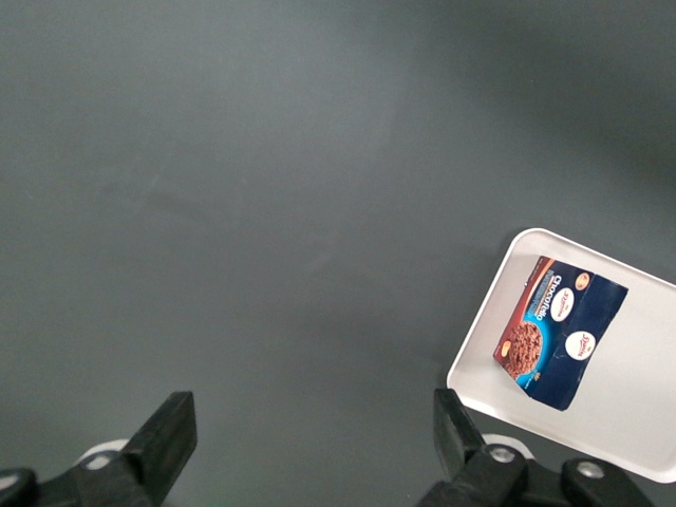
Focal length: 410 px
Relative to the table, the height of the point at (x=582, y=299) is 11.8 cm.
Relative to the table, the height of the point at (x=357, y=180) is 0.0 cm.
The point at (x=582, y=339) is 12.2 cm above the table.
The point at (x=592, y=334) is 12.3 cm above the table.
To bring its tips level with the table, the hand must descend 38.9 cm.
